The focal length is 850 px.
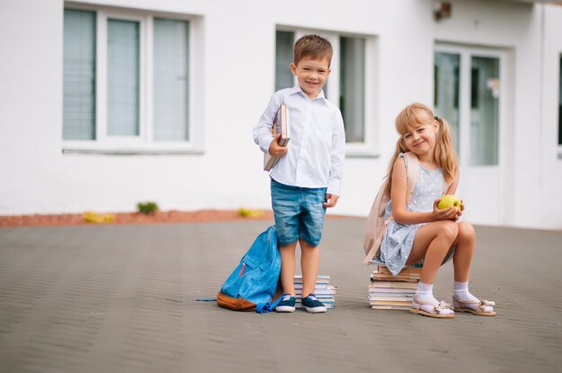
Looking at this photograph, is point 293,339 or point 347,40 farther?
point 347,40

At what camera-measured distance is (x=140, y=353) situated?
4.19m

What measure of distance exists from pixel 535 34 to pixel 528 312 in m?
12.1

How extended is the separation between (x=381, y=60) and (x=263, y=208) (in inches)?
137

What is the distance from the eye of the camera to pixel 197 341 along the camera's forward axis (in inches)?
177

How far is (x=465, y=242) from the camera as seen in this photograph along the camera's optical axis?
17.5ft

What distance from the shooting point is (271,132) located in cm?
552

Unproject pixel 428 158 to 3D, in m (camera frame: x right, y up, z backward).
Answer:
(0.97, 0.19, -5.59)

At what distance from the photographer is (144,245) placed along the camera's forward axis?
8.98m

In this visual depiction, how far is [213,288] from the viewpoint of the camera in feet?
20.9

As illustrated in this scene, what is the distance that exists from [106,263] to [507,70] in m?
11.1

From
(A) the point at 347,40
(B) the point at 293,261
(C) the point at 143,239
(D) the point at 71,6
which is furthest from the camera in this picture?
(A) the point at 347,40

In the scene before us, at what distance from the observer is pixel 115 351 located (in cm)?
422

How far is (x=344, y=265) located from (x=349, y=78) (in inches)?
282

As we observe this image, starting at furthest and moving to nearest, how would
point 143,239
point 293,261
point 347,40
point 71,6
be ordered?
point 347,40, point 71,6, point 143,239, point 293,261

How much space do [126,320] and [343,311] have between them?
1397 millimetres

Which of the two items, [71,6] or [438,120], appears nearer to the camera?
[438,120]

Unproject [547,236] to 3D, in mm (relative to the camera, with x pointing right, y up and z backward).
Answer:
(3487, -656, -11139)

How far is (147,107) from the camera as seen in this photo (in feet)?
40.3

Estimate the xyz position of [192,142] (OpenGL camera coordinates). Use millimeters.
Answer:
(-1318, 652, -12680)

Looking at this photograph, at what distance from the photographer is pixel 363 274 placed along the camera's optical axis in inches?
289

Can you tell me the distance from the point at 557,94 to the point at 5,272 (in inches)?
514

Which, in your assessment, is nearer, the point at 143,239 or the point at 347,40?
the point at 143,239
